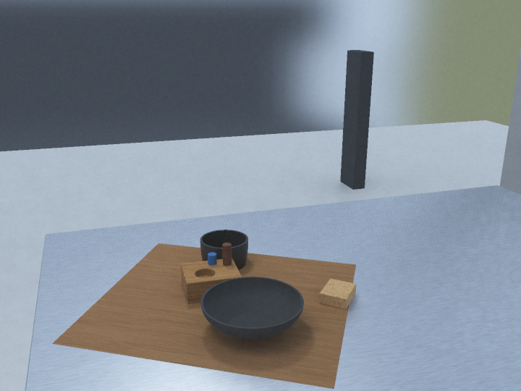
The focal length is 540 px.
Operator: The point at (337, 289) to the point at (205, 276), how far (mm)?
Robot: 254
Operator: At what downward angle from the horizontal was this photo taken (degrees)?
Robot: 19
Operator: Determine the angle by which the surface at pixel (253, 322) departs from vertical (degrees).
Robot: 90
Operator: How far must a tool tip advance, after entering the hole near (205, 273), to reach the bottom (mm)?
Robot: 14
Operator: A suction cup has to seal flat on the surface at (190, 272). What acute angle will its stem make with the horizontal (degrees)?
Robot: 90
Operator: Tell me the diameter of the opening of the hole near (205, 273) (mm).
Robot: 39
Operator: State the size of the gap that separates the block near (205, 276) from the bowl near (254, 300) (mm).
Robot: 21
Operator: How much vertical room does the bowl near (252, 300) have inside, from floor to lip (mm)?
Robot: 47
